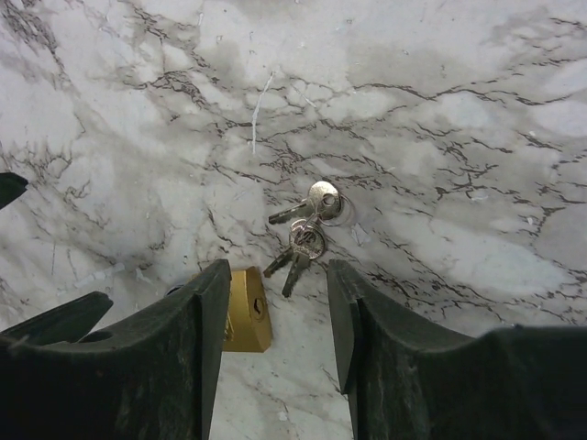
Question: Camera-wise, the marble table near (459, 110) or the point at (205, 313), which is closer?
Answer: the point at (205, 313)

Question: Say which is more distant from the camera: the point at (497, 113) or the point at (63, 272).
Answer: the point at (63, 272)

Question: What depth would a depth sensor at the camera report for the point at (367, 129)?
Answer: 0.170 meters

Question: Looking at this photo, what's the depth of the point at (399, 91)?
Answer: 0.162 meters

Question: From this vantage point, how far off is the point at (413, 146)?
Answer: 0.163 meters

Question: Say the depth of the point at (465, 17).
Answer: 0.147 meters

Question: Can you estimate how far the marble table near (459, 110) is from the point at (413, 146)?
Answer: 0.023 meters

